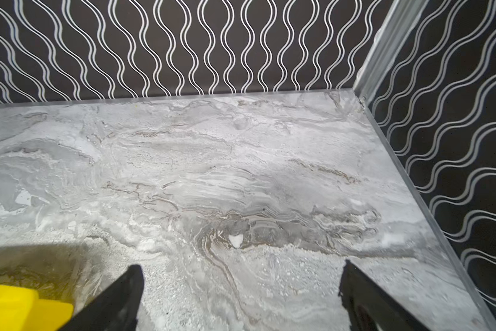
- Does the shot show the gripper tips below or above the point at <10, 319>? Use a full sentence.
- In the shot, the gripper tips are above the point at <10, 319>.
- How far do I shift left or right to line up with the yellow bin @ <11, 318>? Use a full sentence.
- To be in line with the yellow bin @ <11, 318>, the fingertips should slide 21.3 cm to the left.
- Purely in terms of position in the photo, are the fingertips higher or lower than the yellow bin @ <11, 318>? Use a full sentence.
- In the photo, the fingertips appear higher than the yellow bin @ <11, 318>.
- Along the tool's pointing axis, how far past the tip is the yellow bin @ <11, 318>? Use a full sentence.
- Looking down the gripper's axis, the fingertips are behind the yellow bin @ <11, 318> by 4.3 cm.
